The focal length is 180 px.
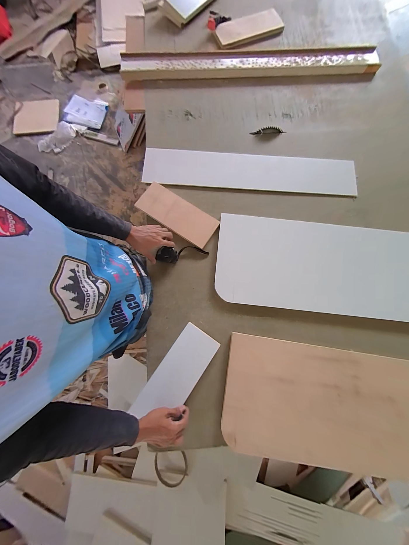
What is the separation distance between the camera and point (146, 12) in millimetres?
856

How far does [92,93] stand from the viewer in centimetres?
170.3

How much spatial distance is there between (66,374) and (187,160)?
31.10 inches

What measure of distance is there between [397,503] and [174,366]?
171.4 centimetres

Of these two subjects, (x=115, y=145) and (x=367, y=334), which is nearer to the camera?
(x=367, y=334)

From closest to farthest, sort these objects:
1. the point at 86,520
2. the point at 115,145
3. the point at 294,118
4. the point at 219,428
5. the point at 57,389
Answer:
the point at 57,389
the point at 219,428
the point at 294,118
the point at 86,520
the point at 115,145

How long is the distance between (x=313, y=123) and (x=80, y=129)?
1.946 m

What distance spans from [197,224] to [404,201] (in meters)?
0.756

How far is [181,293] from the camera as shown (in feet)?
2.034

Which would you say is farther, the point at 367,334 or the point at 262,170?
the point at 262,170

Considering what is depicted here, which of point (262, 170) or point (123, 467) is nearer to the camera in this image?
point (262, 170)

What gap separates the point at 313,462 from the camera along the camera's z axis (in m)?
0.499

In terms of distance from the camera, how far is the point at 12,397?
0.673 ft

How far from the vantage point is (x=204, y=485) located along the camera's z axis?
87.8 cm

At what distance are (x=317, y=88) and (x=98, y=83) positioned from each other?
6.662 ft

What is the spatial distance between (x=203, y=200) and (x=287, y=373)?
0.669 meters

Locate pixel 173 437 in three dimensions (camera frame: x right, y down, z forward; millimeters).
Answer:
(-80, 435, 462)

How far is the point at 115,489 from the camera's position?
2.978 feet

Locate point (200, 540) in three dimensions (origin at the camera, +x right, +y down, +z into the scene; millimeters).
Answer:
(-17, 1186, 778)

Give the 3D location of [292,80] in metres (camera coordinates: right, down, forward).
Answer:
(0.393, -0.858, 0.785)

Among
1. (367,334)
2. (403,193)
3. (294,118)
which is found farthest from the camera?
(294,118)

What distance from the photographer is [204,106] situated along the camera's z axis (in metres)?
0.740

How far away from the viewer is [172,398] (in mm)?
527
